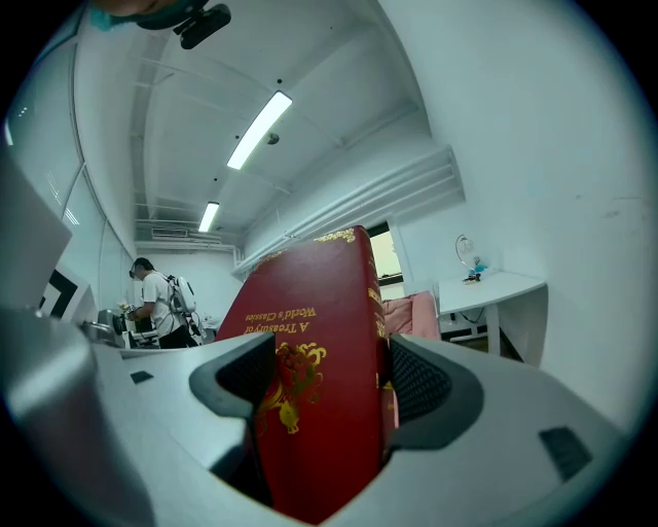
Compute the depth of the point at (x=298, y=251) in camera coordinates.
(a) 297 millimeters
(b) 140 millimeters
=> b
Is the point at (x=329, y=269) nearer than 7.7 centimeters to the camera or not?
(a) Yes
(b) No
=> b
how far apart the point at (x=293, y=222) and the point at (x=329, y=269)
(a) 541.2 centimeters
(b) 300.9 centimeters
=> b
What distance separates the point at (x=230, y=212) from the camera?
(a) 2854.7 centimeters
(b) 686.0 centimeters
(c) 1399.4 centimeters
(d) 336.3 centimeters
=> d
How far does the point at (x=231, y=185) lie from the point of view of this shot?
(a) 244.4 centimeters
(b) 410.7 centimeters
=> a
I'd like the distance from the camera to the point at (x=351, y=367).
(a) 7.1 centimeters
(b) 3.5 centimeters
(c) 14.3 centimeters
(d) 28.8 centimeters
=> a
